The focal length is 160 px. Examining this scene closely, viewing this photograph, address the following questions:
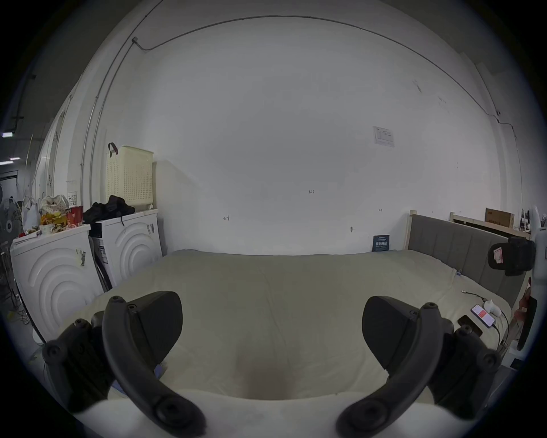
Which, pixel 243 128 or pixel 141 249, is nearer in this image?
pixel 141 249

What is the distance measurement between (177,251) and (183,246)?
0.423 feet

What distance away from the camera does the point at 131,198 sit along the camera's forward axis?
2.860 ft

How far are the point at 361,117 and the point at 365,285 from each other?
125.4 centimetres

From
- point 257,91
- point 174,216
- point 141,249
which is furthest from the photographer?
point 174,216

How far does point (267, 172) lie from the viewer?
114.8 centimetres

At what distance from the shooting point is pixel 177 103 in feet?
3.529

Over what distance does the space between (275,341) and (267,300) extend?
0.224 metres

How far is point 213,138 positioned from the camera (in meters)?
1.123

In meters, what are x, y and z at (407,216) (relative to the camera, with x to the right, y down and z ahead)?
(1.203, -0.031, 1.137)

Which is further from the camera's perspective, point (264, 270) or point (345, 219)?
point (345, 219)

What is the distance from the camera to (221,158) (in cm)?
114.5

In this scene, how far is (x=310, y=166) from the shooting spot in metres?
1.126

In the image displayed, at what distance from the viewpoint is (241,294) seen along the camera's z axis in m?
0.660

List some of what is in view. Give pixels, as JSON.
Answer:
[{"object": "white charger", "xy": [492, 308]}]

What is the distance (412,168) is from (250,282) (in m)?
1.614

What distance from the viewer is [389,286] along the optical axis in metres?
0.636

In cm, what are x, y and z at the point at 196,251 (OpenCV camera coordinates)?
(-62.8, 25.5, 120.1)
